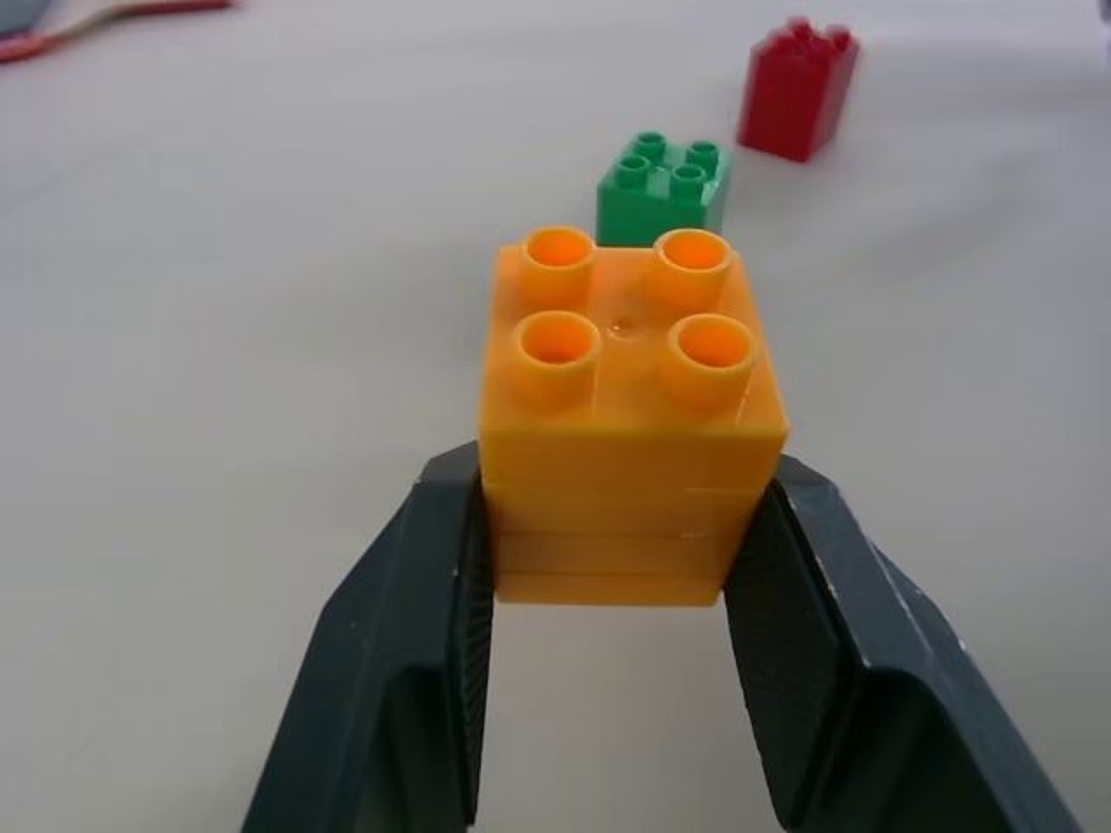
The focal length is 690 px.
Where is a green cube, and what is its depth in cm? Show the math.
Location: (665, 186)
Endpoints: (598, 189), (728, 189)
Size in pixels = 728 - 598 = 130 px
True size ≈ 4.1 cm
Depth = focal length × true size / size in pixels = 690 × 4.1 / 130 = 21.8 cm
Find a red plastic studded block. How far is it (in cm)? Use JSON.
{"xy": [801, 70], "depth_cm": 25.4}
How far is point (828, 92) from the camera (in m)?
0.257
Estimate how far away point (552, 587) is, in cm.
9.2
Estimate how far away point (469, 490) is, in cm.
8.0
